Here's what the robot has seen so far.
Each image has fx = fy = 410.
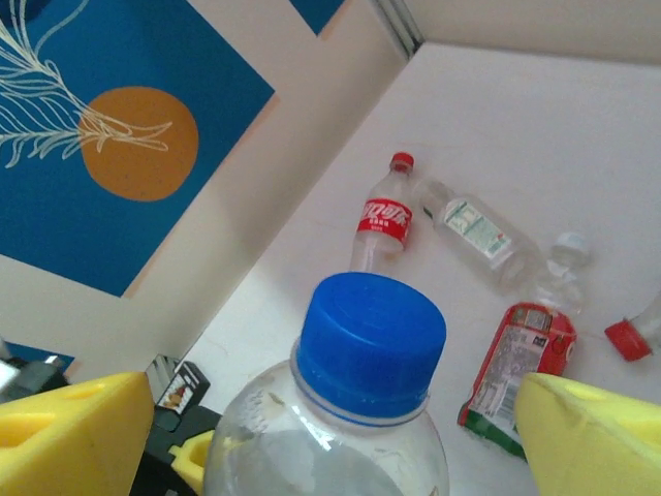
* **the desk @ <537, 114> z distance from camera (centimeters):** 49.3
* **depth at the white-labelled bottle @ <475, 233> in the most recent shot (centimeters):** 40.8
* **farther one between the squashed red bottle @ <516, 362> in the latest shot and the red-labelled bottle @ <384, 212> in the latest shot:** red-labelled bottle
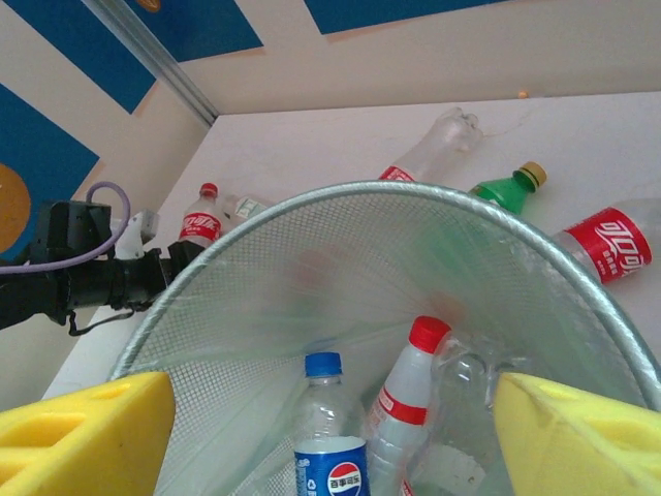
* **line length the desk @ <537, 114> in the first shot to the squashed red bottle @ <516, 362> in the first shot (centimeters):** 32.1
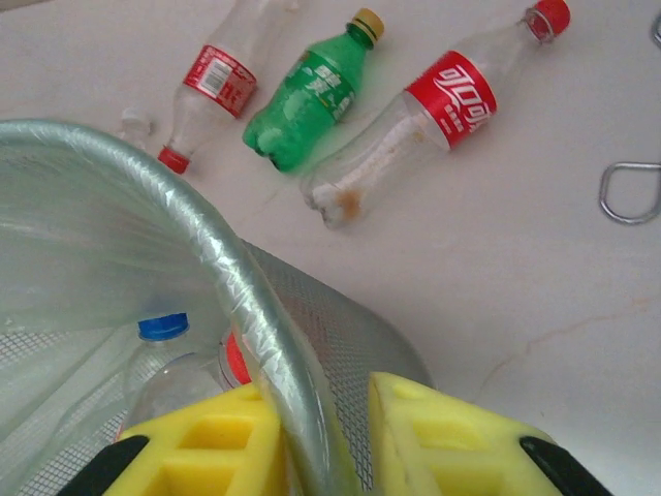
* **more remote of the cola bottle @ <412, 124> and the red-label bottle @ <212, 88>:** red-label bottle
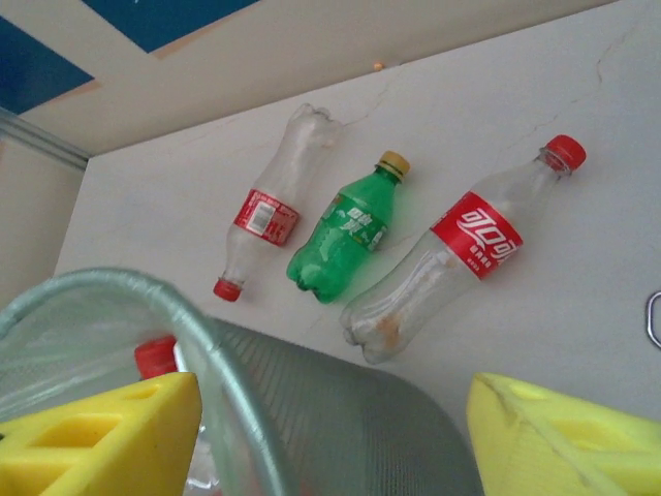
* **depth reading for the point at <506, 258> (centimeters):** 35.3
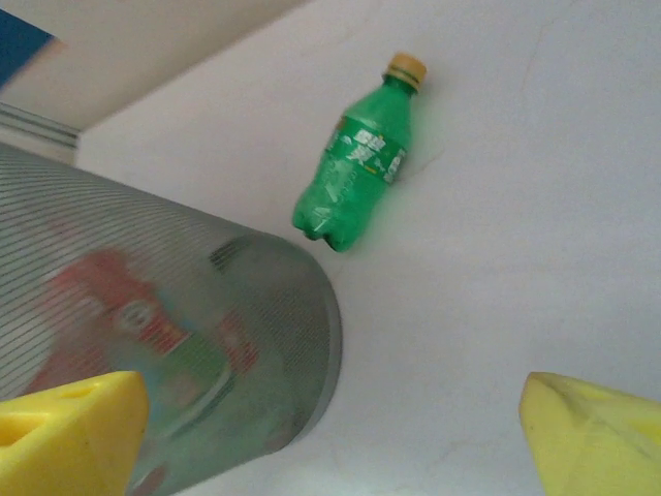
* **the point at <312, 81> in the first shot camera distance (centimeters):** 66.4
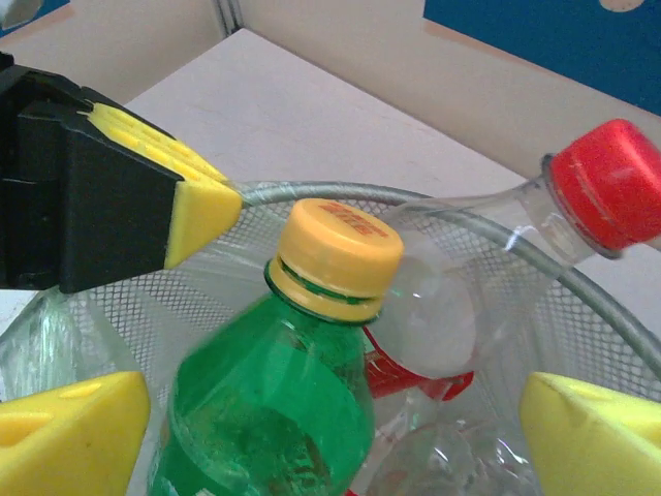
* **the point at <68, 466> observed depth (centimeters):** 6.8
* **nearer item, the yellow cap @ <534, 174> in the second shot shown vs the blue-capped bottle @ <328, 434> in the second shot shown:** blue-capped bottle
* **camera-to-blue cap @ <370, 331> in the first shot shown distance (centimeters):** 8.1
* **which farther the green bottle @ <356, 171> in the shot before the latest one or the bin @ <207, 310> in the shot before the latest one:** green bottle
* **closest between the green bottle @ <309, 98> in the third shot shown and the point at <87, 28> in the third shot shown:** green bottle @ <309, 98> in the third shot shown
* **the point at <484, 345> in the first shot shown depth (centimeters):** 41.2
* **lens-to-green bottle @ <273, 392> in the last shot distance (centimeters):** 10.0
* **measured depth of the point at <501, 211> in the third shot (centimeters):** 32.7
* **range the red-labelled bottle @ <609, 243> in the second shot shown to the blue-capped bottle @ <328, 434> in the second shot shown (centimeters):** 28.9
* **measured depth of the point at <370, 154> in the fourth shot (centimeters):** 46.3
